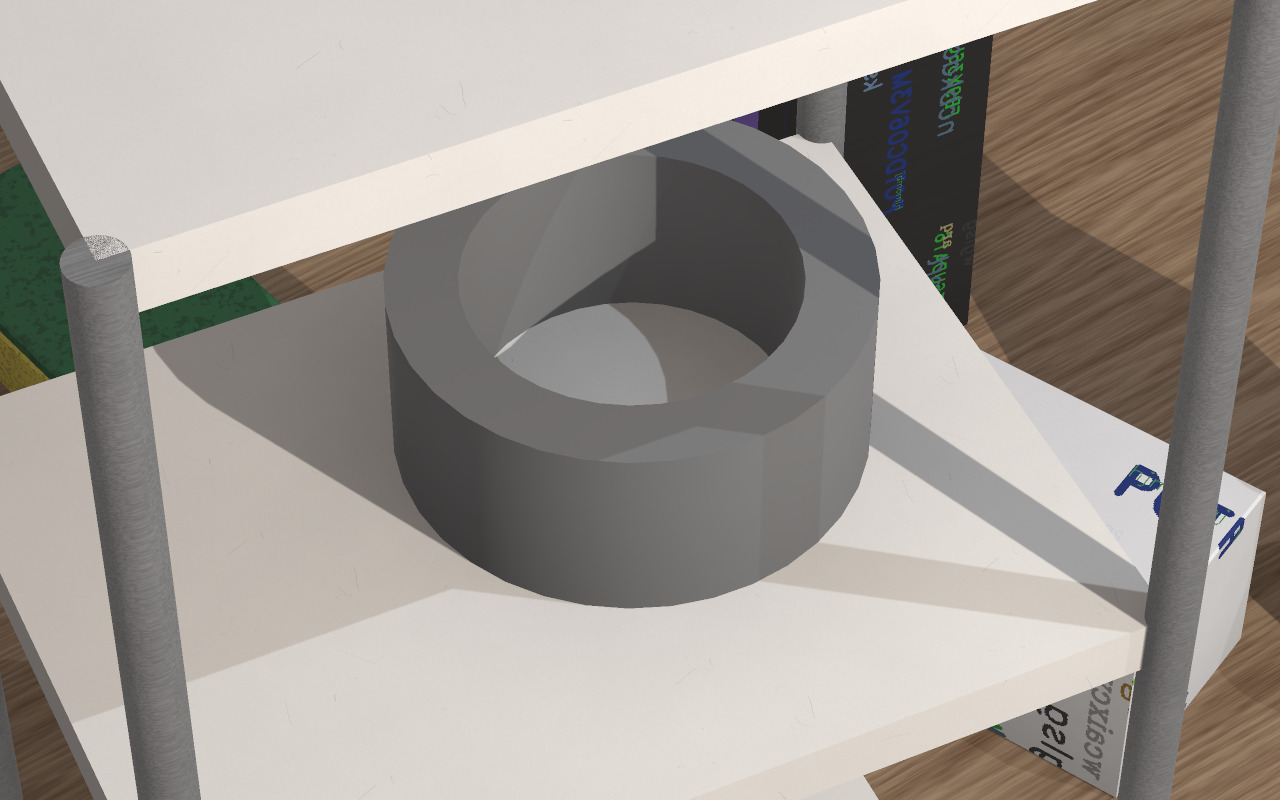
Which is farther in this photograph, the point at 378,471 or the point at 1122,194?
the point at 1122,194

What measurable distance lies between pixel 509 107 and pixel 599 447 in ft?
0.58

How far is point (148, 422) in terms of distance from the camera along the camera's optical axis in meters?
0.70

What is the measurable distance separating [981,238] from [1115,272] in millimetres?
43

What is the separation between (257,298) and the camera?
122.5 cm

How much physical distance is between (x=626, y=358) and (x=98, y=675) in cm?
14.7

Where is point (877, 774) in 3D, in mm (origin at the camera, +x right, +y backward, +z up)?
(66, -1149, -105)

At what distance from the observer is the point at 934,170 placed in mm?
1204

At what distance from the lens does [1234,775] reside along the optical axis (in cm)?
114.9

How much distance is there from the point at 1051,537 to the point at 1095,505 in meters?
0.22

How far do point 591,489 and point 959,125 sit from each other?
355 millimetres

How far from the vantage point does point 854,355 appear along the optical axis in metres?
0.88

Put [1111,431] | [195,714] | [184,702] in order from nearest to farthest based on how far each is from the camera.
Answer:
1. [184,702]
2. [195,714]
3. [1111,431]

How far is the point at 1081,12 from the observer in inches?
53.55

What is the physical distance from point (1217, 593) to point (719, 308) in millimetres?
244

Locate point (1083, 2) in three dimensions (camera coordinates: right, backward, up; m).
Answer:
(0.080, -0.740, 0.072)

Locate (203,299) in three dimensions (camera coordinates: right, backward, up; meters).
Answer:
(-0.130, -1.225, 0.030)

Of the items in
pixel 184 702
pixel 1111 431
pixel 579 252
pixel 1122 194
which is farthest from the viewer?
pixel 1122 194

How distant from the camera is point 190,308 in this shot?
122.3cm

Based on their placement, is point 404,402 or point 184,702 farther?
point 404,402

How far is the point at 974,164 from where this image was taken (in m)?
1.21

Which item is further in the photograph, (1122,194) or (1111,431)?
(1122,194)

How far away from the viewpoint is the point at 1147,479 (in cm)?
113.5
